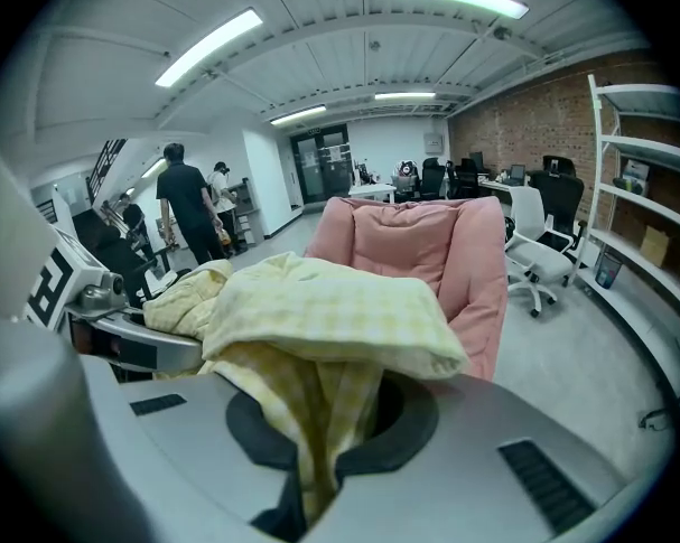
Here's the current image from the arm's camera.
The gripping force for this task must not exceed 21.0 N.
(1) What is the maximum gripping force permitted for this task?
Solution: 21.0 N
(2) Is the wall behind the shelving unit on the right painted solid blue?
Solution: No, the wall behind the shelving unit is made of exposed brick.
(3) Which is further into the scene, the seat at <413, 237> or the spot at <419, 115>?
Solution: The spot at <419, 115>
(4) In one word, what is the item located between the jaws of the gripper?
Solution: Cloth
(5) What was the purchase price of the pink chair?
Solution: The photo cannot show that.
